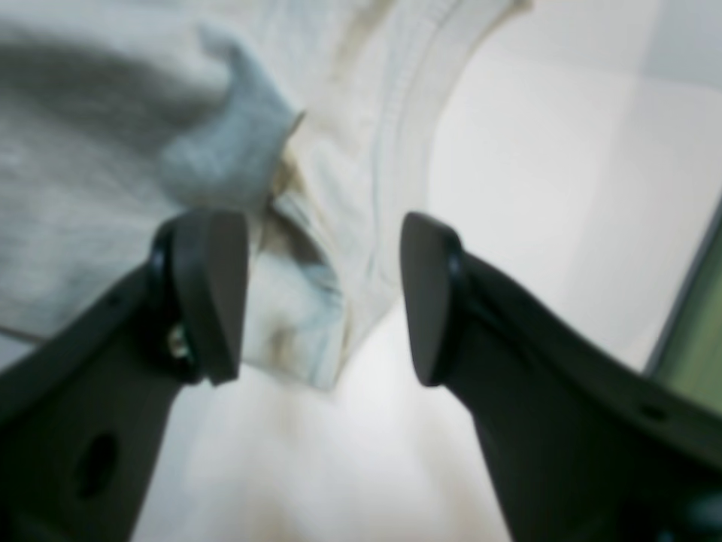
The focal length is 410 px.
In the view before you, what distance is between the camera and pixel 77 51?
0.119 meters

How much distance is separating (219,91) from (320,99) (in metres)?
0.052

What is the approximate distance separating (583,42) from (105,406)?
262 millimetres

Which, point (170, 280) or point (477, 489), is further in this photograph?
point (477, 489)

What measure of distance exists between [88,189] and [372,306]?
125mm

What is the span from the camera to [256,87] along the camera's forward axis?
130 mm

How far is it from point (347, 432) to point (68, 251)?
14.1cm

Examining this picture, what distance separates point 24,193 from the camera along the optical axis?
132 millimetres

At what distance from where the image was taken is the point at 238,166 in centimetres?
14.1

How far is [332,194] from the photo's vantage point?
17.9cm

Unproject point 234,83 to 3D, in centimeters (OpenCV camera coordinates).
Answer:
(-4.2, -6.2, 13.2)

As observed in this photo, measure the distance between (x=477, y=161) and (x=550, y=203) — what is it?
0.167 feet

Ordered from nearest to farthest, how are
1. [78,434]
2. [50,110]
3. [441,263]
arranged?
[78,434]
[441,263]
[50,110]

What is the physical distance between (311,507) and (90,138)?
18.3 centimetres

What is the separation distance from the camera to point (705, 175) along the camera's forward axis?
0.885 feet

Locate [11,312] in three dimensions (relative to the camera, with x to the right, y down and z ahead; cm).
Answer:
(-12.5, 1.5, 13.5)

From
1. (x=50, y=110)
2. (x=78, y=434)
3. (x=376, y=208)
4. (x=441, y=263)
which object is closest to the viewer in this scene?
(x=78, y=434)

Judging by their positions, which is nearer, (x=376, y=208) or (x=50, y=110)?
(x=50, y=110)

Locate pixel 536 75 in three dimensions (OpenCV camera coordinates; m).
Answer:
(0.086, -0.097, 0.213)

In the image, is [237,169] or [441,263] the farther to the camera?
[237,169]

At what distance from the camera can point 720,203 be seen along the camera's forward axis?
27.8cm

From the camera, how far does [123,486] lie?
2.82 inches

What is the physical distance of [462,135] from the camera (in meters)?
0.201
